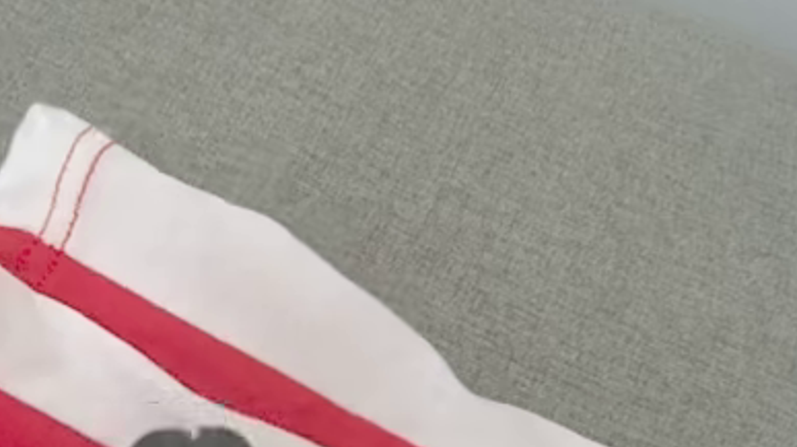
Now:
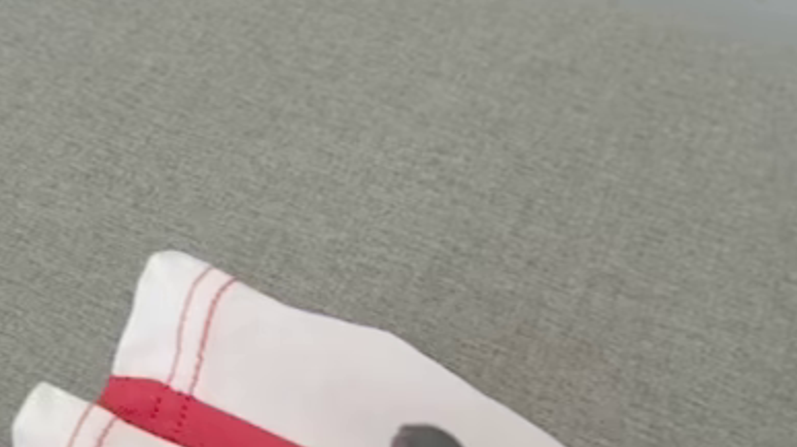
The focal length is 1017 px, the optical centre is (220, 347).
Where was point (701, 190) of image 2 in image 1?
[548, 116]
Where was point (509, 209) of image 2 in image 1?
[367, 120]
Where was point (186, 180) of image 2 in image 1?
[47, 69]
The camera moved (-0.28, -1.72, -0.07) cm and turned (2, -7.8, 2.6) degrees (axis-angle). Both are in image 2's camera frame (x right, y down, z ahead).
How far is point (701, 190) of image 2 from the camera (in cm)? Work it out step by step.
Same point in image 1: (548, 116)
Lens distortion: small
Without the rotation = (548, 116) rotated by (-2, 7.8, -2.6) degrees = (695, 123)
Parallax in y = 123 − 190 = -67 px
Pixels from centre = 123 − 347 = -224 px
Depth = (focal length × move down − pixels from centre × move ahead) ÷ parallax = (1017 × (-1.72) − (-224) × (-0.07)) ÷ (-67) = (-1749.24 − 15.68) ÷ (-67) = -1764.92 ÷ (-67) = 26.3 cm
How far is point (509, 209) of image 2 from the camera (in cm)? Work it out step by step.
Same point in image 1: (367, 120)
Lens distortion: small
Without the rotation = (367, 120) rotated by (-2, 7.8, -2.6) degrees = (500, 141)
Parallax in y = 141 − 209 = -68 px
Pixels from centre = 141 − 347 = -206 px
Depth = (focal length × move down − pixels from centre × move ahead) ÷ parallax = (1017 × (-1.72) − (-206) × (-0.07)) ÷ (-68) = (-1749.24 − 14.42) ÷ (-68) = -1763.66 ÷ (-68) = 25.9 cm
